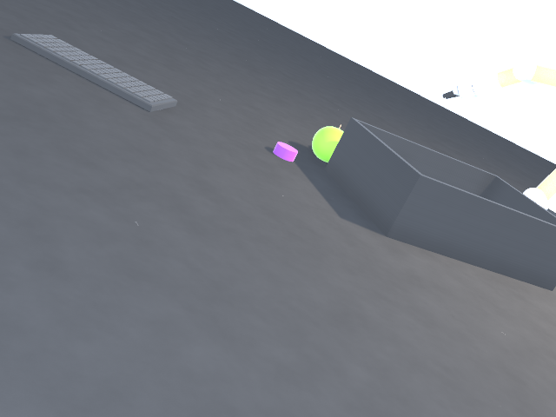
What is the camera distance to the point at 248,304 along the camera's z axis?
2.346 ft

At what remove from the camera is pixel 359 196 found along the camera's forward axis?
1288mm

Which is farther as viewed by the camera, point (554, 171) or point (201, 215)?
point (554, 171)

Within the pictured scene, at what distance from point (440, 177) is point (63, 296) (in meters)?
1.09

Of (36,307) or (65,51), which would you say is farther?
(65,51)

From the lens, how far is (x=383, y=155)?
1255mm

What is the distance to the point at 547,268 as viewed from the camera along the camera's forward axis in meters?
1.32

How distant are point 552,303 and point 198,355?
2.894 feet

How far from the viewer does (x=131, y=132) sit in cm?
107.1

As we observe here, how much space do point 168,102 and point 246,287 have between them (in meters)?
0.65

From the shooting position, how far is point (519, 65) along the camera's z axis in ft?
5.74

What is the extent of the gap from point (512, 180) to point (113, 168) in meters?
2.09

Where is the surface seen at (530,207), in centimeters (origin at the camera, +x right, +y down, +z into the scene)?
(51.9, -0.3, 144.5)

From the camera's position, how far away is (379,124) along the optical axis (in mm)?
2429

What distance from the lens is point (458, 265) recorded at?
1217 mm

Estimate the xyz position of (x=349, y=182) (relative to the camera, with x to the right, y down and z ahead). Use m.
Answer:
(0.137, -0.051, 1.332)
